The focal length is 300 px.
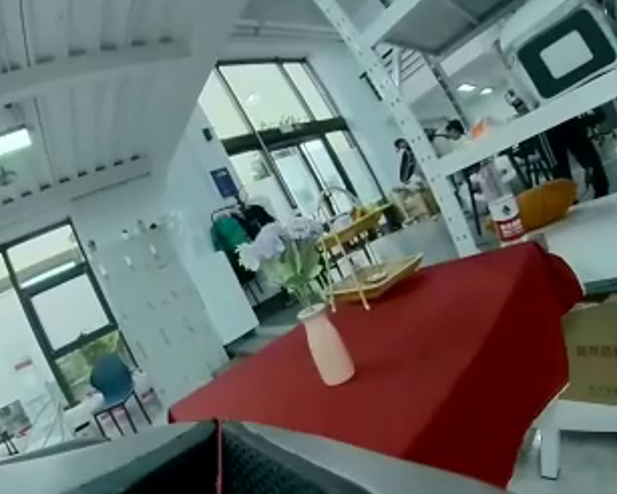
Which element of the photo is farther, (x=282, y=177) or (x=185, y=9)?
(x=282, y=177)

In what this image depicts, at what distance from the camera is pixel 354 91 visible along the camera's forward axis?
20.977 feet

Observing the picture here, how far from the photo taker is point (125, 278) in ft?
8.843

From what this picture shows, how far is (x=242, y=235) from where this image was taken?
3670 mm

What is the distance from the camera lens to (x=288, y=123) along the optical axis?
5.664m

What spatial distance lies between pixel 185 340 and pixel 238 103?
420.2 cm

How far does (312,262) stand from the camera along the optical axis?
0.528 m

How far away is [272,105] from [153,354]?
490.1 centimetres

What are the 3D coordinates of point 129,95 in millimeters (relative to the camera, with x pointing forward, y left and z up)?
(2312, 1533, 1435)

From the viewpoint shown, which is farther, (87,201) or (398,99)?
(87,201)

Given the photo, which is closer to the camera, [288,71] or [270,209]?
[270,209]

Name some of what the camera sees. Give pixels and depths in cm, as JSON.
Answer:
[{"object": "vase", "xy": [328, 346], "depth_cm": 48.2}]

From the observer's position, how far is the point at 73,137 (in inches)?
90.10

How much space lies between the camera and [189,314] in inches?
118.80

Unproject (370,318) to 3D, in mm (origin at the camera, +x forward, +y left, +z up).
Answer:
(728, -151, -166)

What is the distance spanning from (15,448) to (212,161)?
4188 millimetres

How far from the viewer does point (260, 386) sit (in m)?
0.590

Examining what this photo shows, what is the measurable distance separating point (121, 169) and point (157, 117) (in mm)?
937
